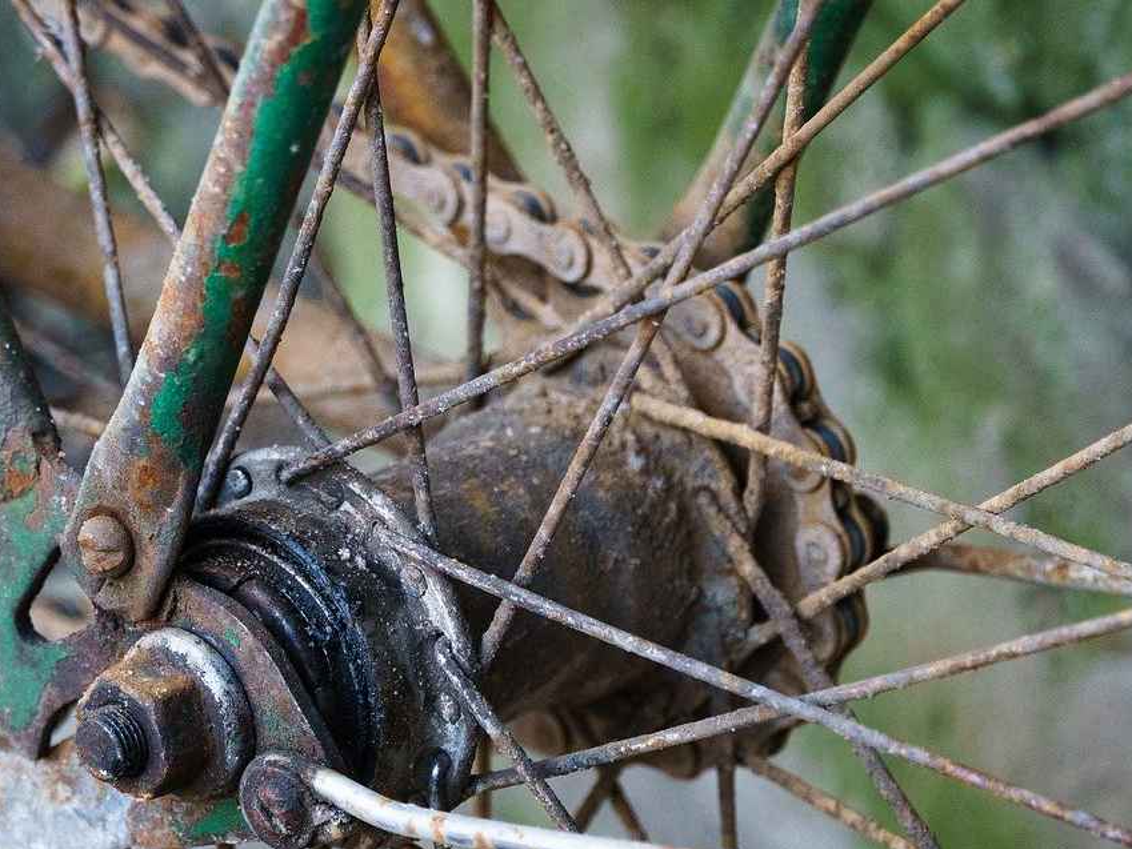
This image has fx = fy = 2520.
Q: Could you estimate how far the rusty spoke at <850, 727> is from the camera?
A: 31.3 centimetres
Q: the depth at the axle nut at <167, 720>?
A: 31.5 centimetres
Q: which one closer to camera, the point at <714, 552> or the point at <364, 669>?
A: the point at <364, 669>
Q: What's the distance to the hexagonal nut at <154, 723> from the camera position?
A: 31.4 centimetres
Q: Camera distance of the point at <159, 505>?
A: 31.9 centimetres
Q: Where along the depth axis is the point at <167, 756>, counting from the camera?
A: 31.5 centimetres
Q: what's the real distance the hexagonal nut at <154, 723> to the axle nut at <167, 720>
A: 0.2 centimetres
